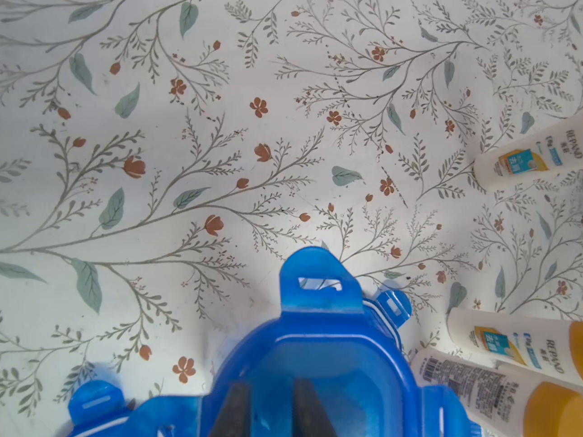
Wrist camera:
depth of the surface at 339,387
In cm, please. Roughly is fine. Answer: 9 centimetres
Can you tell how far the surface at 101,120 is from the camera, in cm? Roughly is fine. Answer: 23 centimetres
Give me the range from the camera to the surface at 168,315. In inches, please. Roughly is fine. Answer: 9 inches
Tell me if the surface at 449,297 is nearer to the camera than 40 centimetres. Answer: yes
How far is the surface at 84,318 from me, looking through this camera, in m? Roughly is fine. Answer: 0.21 metres
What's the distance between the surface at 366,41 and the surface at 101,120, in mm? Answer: 256 millimetres
